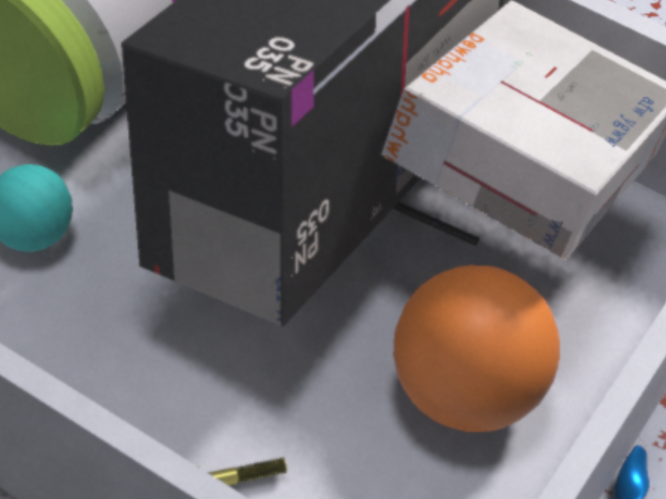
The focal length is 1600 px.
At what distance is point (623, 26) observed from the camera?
1.941ft

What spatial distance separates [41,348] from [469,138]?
6.71 inches

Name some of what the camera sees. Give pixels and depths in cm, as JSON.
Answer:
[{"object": "box", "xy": [532, 126], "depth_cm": 53.1}, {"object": "ball", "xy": [477, 348], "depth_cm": 52.1}]

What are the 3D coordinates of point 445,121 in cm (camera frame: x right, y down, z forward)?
(3.7, -4.2, 52.8)

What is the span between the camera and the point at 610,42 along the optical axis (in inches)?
23.64

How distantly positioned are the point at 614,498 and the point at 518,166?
4.77 inches

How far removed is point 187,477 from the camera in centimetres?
45.9

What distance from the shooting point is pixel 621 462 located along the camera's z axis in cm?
56.2

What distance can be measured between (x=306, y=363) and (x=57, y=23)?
0.15 metres

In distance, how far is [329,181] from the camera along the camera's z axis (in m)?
0.52

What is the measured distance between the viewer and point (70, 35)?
56.5 cm

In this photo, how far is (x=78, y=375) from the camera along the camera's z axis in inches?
22.14

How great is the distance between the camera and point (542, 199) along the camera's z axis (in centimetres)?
52.2

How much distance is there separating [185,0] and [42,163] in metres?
0.14

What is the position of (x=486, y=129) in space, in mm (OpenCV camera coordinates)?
(50, -39, 522)
